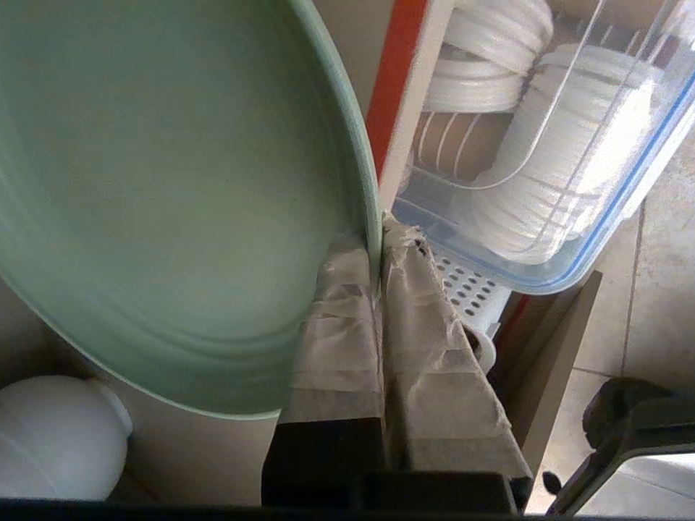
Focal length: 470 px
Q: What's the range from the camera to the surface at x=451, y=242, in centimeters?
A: 37.4
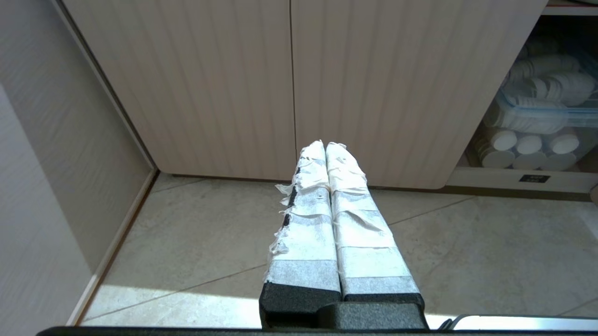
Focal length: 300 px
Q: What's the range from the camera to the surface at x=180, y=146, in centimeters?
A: 84.1
